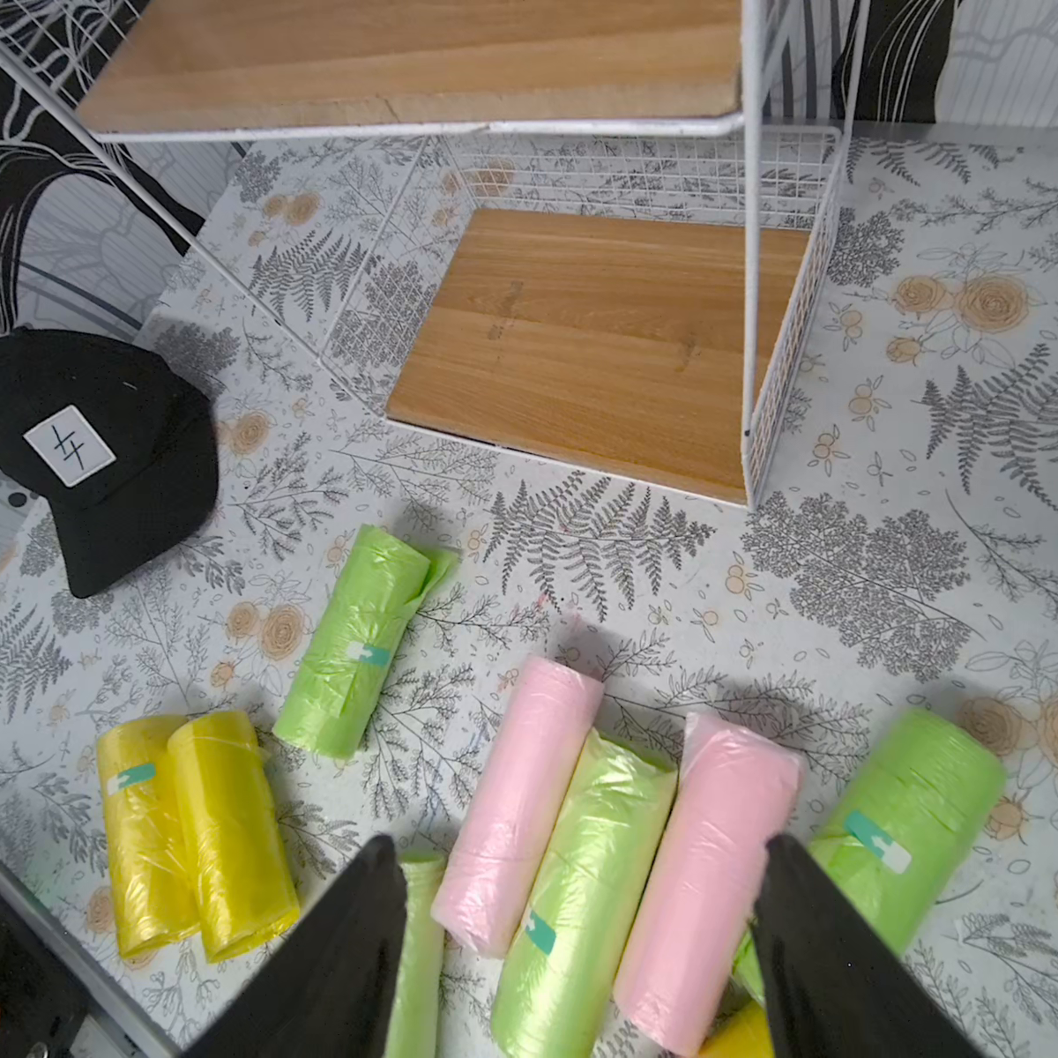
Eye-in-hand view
Looking at the pink plastic roll at <555, 699>, how wide is it? Measure in cm. Digits only.
Answer: 4.6
How far is the black cap at <97, 431> to the pink plastic roll at <555, 699>? Measure in cm. Digits only.
Answer: 44.7
